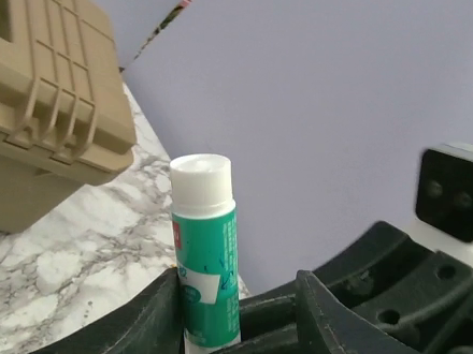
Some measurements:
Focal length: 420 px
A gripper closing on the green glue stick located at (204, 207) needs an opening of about two centimetres.
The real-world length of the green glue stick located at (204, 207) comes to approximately seven centimetres.
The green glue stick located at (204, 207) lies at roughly twelve centimetres from the camera.
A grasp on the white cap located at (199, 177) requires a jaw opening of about two centimetres.
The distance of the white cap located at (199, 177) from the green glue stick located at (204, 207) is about one centimetre.
